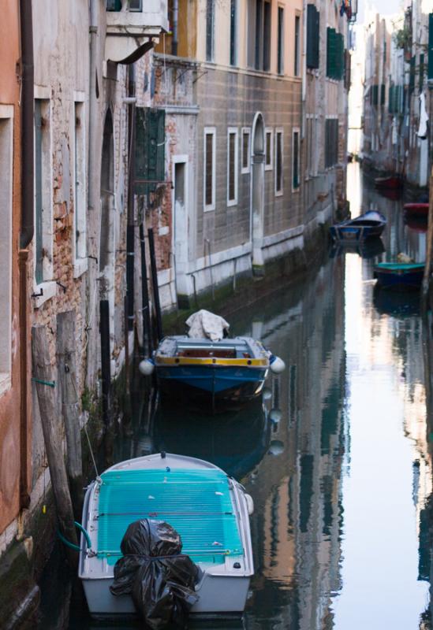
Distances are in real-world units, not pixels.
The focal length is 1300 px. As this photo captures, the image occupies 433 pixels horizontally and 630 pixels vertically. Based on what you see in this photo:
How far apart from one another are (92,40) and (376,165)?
2605 inches

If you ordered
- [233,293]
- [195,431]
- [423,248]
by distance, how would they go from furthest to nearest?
[423,248] → [233,293] → [195,431]

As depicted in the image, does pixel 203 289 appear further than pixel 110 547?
Yes

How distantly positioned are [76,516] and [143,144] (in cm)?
693

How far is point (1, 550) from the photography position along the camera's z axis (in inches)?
303

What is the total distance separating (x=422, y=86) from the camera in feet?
151

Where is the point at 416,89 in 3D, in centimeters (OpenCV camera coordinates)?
(841, -948, 5441)

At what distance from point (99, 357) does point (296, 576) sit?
3978 millimetres

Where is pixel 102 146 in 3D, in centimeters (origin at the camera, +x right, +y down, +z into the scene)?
(-117, -172, 1323)

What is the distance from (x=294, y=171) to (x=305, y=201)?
181cm

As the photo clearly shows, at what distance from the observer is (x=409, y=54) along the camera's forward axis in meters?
55.8

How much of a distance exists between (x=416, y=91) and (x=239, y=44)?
108 ft

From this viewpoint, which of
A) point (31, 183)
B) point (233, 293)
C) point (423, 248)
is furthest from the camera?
point (423, 248)

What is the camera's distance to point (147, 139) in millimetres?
15727

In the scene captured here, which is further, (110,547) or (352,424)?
(352,424)

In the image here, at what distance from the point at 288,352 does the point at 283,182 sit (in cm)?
923

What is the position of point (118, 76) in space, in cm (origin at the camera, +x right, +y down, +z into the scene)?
(-107, -261, 1421)

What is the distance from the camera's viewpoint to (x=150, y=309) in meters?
16.9

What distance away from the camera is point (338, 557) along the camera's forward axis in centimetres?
1028

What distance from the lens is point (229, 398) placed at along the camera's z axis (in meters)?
14.9

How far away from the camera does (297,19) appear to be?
2945cm

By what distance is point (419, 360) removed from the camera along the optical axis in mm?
19250

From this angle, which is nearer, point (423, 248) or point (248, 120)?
point (248, 120)
